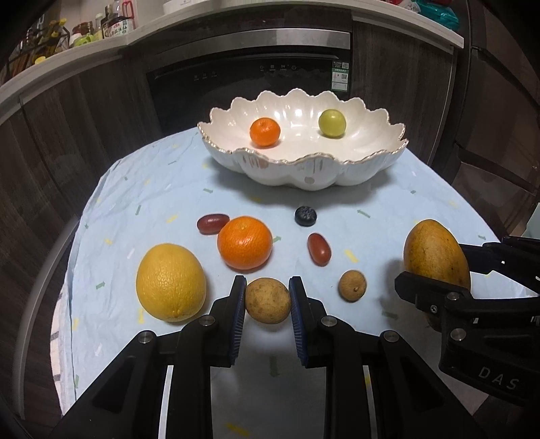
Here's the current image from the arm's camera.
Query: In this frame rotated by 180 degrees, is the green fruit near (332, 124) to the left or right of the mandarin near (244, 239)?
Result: Left
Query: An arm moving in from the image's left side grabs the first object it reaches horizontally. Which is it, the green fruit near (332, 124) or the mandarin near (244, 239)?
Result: The mandarin
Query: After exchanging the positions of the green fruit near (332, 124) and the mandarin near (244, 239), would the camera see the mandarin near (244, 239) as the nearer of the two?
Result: No
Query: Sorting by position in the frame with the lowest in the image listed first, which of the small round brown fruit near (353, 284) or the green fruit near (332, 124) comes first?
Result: The small round brown fruit
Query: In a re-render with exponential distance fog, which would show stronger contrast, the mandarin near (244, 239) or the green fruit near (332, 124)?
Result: The mandarin
